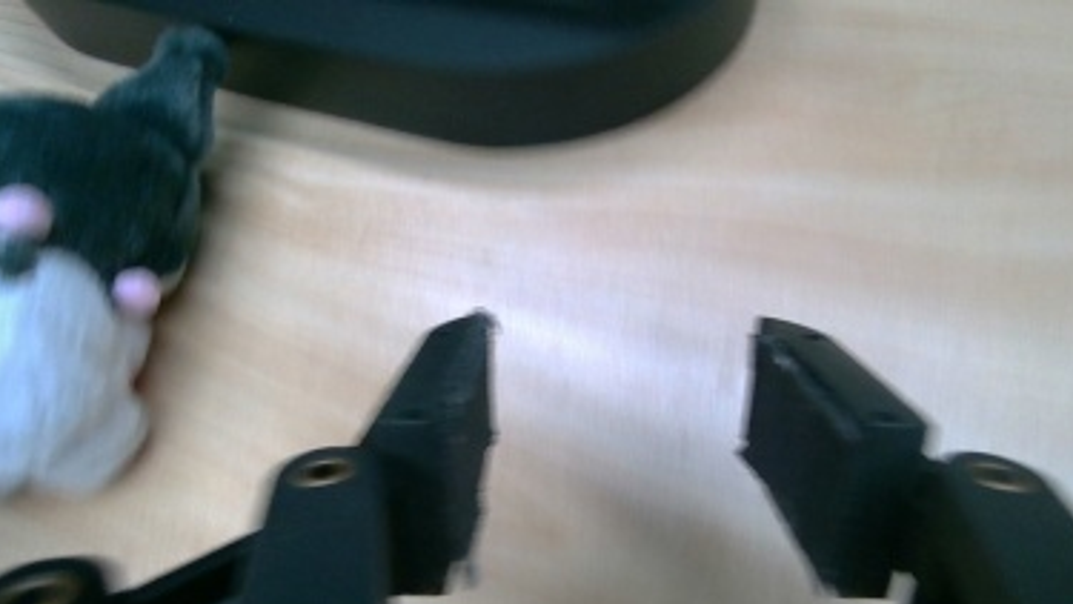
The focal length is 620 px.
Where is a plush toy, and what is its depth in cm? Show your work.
Position in the image: (81, 173)
Edge pixels: (95, 101), (95, 488)
Size in the image = 488 - 101 = 387 px
Actual size ≈ 9.6 cm
Distance from the camera = focal length * actual size / size in the image = 620 * 9.6 / 387 = 15.4 cm
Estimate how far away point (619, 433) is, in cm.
14.3
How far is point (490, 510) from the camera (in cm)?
13.8
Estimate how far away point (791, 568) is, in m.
0.126
